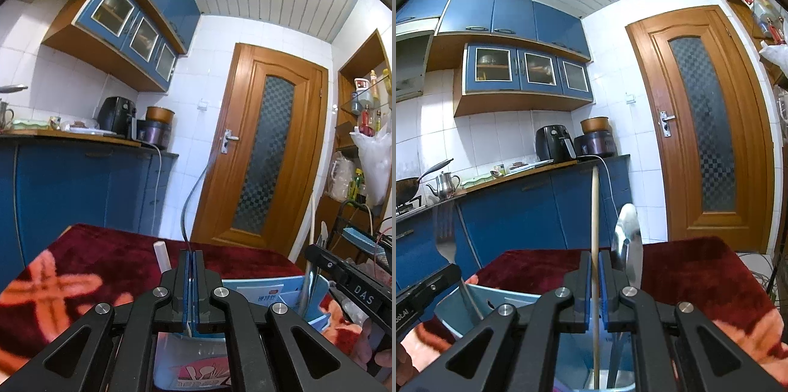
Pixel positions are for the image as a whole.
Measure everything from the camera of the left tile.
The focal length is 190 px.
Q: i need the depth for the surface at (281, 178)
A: Depth: 51.4 inches.
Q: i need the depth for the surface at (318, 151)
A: Depth: 47.8 inches.
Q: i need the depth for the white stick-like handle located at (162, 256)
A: Depth: 4.8 inches.
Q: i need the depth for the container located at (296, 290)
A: Depth: 6.8 inches.
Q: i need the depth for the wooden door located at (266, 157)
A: Depth: 51.2 inches.
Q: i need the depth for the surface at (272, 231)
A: Depth: 54.0 inches.
